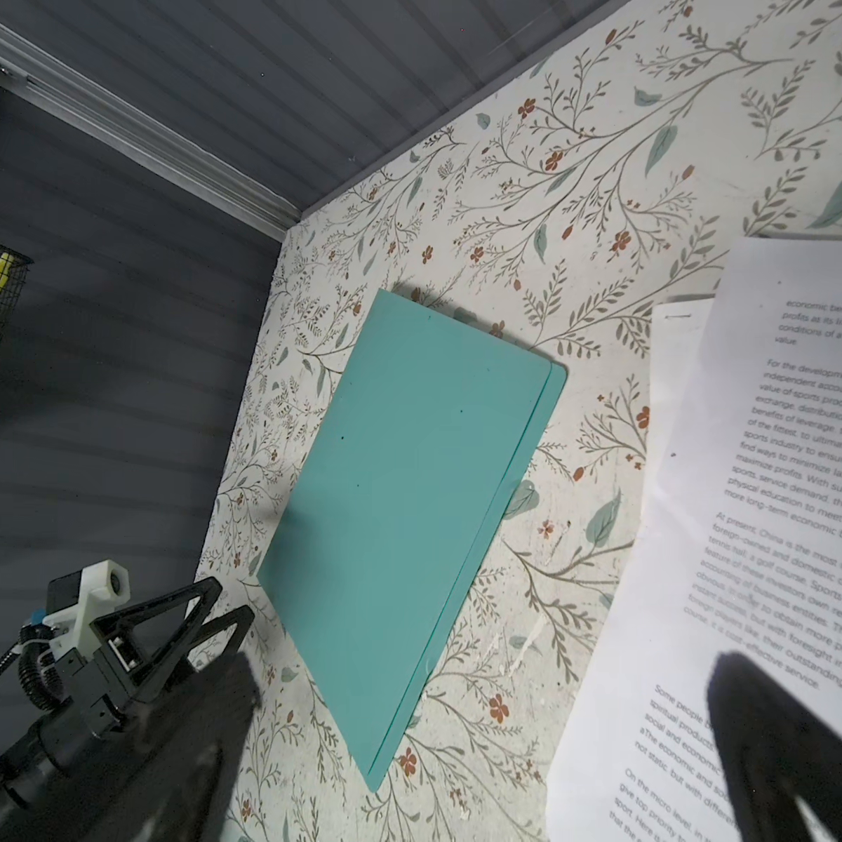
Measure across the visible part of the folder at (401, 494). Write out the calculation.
Physical span ≈ 30.8 cm
Edge pixels: (317, 686), (475, 329)
Span in pixels = √((475 - 317)² + (686 - 329)²) = 390 px
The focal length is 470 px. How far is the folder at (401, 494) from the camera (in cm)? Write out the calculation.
Distance from the camera = focal length · physical span / span in pixels = 470 · 30.8 / 390 = 37.1 cm
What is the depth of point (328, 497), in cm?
44.2
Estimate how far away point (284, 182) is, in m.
0.73
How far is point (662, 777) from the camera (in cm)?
21.0
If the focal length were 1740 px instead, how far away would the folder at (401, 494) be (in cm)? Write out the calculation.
Distance from the camera = focal length · physical span / span in pixels = 1740 · 30.8 / 390 = 137.4 cm
